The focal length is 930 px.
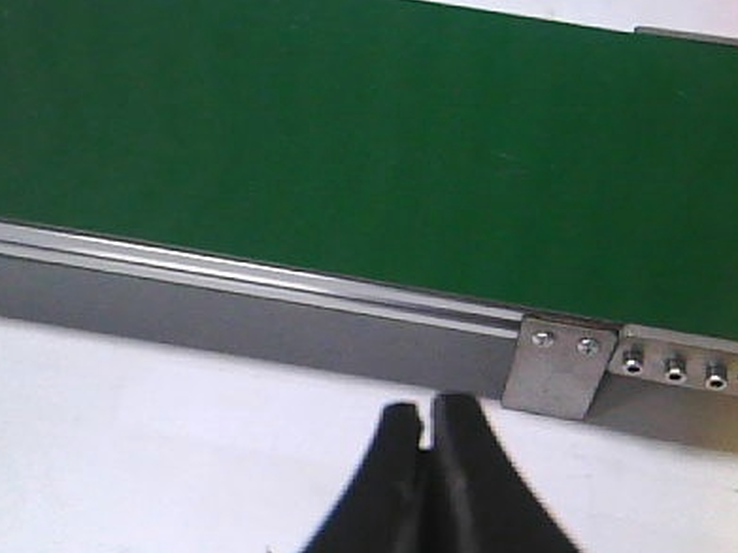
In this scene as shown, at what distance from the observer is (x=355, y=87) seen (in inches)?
14.60

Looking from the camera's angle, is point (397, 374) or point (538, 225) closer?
point (538, 225)

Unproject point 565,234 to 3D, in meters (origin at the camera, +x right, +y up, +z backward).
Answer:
(0.071, 0.015, -0.333)

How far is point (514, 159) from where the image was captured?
0.35 meters

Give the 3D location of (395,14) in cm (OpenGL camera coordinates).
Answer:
(1.1, 11.3, -39.4)

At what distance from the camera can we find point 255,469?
0.36 meters

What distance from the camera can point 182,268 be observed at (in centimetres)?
33.2

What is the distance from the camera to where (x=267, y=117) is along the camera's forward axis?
36.1 centimetres

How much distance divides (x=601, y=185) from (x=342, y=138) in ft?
0.33

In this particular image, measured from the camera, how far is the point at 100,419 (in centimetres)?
37.0

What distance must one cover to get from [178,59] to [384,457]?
311 mm

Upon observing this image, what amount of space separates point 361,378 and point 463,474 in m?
0.29

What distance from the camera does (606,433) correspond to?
36.6cm

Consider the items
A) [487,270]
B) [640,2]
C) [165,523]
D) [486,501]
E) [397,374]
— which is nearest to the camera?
[486,501]

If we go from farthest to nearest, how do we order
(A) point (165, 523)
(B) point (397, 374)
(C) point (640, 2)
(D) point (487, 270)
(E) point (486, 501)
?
(C) point (640, 2) → (B) point (397, 374) → (A) point (165, 523) → (D) point (487, 270) → (E) point (486, 501)

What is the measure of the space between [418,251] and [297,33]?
120 mm

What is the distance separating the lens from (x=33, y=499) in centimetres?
35.3

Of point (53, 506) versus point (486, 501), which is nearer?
point (486, 501)

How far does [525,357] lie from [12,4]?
257 mm

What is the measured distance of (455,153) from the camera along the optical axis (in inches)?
13.89

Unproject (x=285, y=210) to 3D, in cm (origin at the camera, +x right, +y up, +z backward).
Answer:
(-3.0, 2.4, -33.7)

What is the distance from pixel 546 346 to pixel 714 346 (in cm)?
5.6
